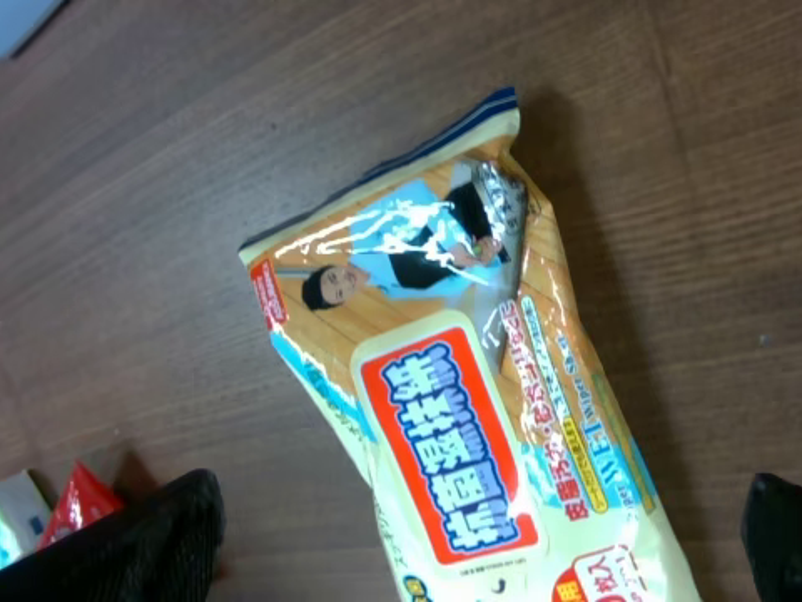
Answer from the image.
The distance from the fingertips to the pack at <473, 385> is 10.3 cm.
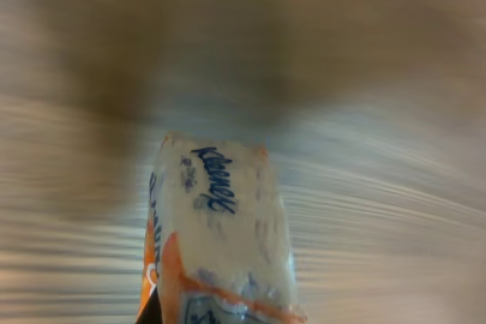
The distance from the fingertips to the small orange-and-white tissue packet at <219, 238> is 3.2 cm.
